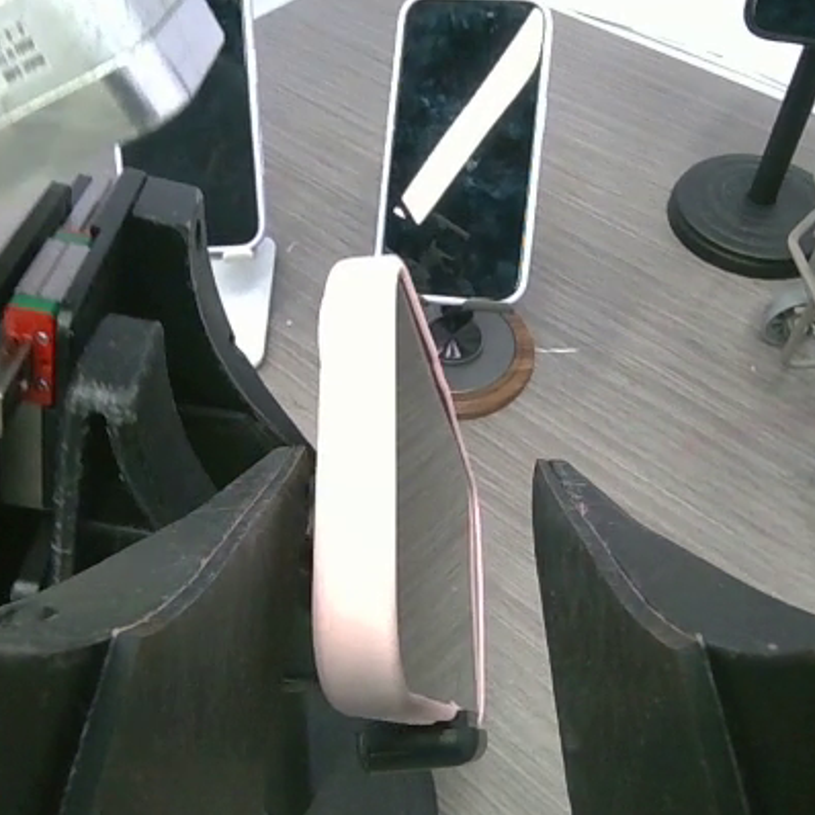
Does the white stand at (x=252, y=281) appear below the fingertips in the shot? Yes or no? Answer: No.
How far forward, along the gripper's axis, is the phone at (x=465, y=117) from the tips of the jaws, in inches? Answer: 10.4 inches.
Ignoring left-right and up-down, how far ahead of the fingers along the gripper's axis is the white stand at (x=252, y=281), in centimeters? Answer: 28.1 centimeters.
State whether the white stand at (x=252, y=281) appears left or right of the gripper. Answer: Left.
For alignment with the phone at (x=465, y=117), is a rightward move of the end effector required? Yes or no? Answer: Yes.
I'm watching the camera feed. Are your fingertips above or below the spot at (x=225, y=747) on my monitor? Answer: Above.
